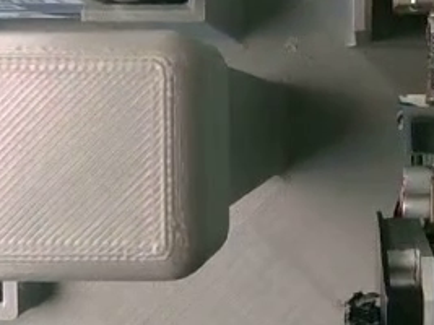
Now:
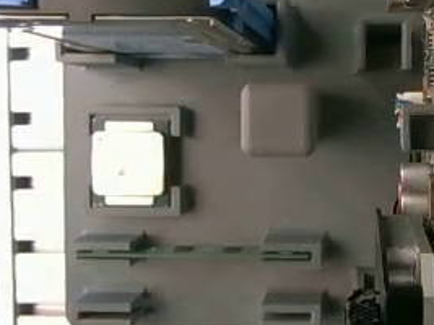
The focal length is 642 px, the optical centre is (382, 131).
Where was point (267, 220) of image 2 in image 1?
[189, 319]
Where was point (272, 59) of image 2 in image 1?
[181, 12]
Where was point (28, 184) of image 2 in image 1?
out of view
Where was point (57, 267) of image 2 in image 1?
out of view
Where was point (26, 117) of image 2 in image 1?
out of view
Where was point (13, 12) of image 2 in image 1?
out of view
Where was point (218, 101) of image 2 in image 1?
hidden
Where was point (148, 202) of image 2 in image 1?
out of view
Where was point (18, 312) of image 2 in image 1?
out of view
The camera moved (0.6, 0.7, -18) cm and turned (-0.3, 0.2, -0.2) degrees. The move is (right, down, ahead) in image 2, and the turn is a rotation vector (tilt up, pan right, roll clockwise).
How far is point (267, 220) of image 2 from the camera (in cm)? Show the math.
Match in image 1: (189, 319)
Lens distortion: small
With the camera's turn undone = (189, 319) rotated by (0.3, -0.2, 0.2) degrees = (186, 315)
Parallax in y = 315 - 220 = 95 px
Pixels from centre = 315 - 131 = 184 px
Depth = (focal length * move down - pixels from centre * move ahead) / parallax = (642 * 0.7 - 184 * (-18)) / 95 = (449.4 - (-3312)) / 95 = 3761.4 / 95 = 39.6 cm
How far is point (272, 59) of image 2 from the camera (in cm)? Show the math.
Match in image 1: (181, 12)
Lens distortion: small
With the camera's turn undone = (181, 12) rotated by (0.3, -0.2, 0.2) degrees = (179, 8)
Parallax in x = 179 - 272 = -93 px
Pixels from centre = 179 - 382 = -203 px
Depth = (focal length * move right - pixels from centre * move ahead) / parallax = (642 * 0.6 - (-203) * (-18)) / (-93) = (385.2 - 3654) / (-93) = -3268.8 / (-93) = 35.1 cm
